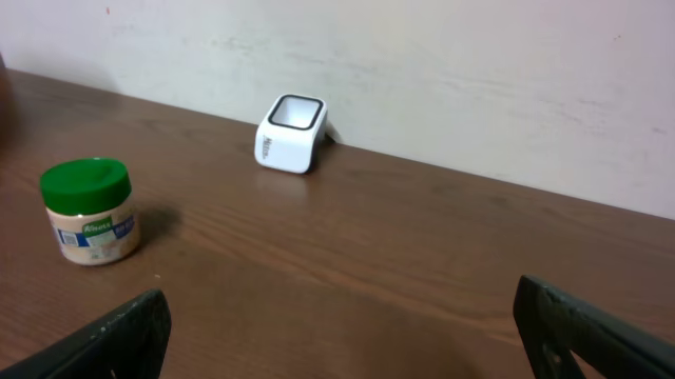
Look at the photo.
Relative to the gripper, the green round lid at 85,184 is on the left.
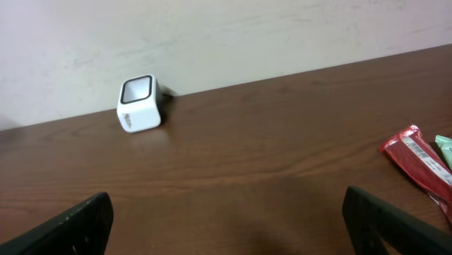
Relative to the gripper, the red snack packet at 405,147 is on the right.
